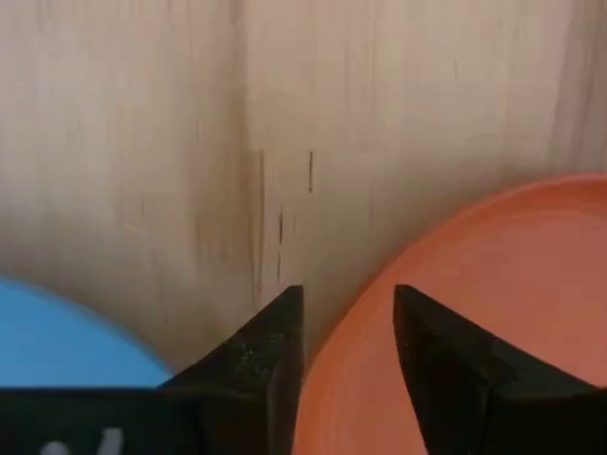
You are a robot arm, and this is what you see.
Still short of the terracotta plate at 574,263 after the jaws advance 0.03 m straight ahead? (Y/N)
Y.
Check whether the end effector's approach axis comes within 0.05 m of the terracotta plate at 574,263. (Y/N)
N.
